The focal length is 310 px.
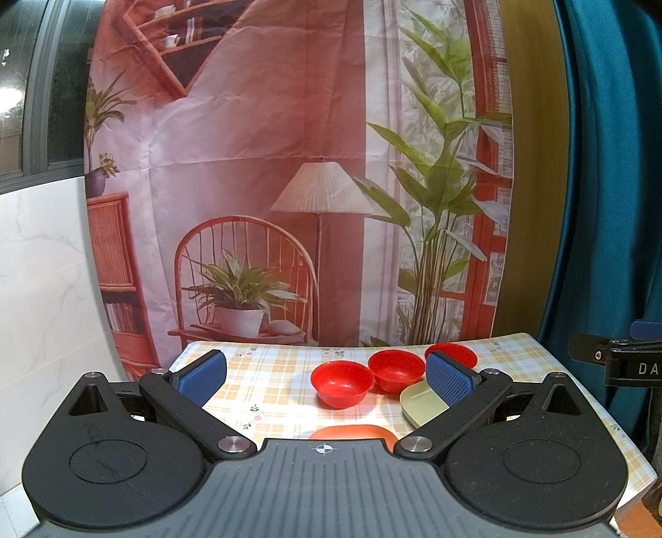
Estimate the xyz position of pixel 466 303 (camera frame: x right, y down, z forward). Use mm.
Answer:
(374, 70, 742)

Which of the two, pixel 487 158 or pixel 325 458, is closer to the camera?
pixel 325 458

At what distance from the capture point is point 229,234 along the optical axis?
0.734 metres

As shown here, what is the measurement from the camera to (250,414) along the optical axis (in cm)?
50.5

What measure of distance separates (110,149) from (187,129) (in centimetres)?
26.8

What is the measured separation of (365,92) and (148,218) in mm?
637

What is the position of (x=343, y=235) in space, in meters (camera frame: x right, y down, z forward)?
(0.048, -0.097, 0.714)

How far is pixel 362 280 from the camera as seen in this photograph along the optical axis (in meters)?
0.746

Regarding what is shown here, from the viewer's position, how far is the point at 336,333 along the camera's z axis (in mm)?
800

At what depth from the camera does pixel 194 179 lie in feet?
2.274

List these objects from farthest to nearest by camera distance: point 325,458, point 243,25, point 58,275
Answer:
point 58,275
point 243,25
point 325,458

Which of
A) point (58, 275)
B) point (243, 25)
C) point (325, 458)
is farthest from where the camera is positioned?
point (58, 275)

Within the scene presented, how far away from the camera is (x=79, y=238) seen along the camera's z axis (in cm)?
80.6

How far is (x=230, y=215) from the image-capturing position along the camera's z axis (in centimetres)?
71.8

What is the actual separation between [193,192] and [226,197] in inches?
3.66

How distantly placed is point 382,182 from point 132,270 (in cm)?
73.2

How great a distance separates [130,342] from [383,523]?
1074mm

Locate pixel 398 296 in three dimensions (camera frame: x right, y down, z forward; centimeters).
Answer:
(18.6, 4.7, 75.1)

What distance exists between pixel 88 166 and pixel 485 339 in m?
1.232

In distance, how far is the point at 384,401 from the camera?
534 millimetres

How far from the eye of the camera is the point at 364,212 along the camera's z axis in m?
0.692

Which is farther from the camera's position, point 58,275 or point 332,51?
point 58,275
